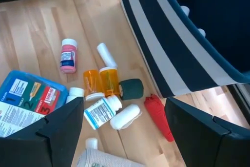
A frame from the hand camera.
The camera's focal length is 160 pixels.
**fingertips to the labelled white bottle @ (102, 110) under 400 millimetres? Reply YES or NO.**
YES

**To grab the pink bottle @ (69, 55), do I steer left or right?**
left

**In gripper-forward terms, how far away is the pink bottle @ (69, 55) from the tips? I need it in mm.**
about 284 millimetres

